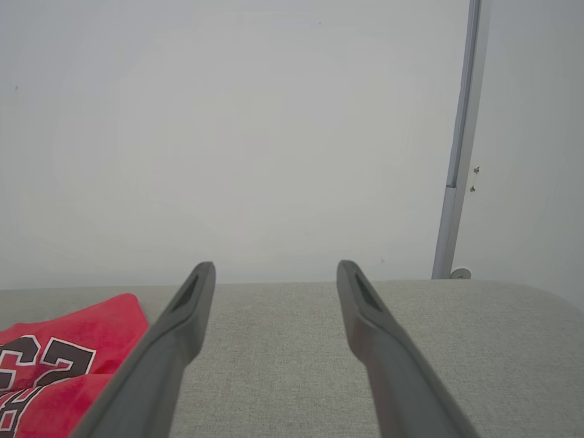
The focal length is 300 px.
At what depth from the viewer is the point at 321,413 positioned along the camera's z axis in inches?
10.56

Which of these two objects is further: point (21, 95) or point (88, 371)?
point (21, 95)

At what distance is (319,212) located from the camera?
1.976ft

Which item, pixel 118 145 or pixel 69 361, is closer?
pixel 69 361

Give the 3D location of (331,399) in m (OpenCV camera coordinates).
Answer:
(0.036, 0.166, 0.281)

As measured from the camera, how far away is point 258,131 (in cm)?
54.0

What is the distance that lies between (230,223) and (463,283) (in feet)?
1.350

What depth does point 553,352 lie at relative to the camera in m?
0.338

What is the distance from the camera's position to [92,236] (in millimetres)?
590

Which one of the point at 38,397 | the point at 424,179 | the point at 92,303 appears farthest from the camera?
the point at 424,179

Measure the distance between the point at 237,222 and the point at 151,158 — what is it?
7.95 inches

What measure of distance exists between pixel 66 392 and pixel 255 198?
1.340ft

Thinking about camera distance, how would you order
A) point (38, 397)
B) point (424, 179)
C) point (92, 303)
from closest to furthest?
1. point (38, 397)
2. point (92, 303)
3. point (424, 179)

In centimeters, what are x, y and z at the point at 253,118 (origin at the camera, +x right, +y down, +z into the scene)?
(-6.9, -17.7, 53.2)

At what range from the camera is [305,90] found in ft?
1.712

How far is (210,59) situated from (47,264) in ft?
1.774

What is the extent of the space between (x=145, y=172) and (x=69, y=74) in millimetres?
204

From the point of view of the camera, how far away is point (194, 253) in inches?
24.29

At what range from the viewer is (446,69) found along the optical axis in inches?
20.58

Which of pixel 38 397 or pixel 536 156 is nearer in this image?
pixel 38 397

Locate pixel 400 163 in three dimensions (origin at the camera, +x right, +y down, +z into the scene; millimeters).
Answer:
(199, -103, 577)

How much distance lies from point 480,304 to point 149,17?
25.88 inches

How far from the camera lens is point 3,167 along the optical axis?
0.529 meters
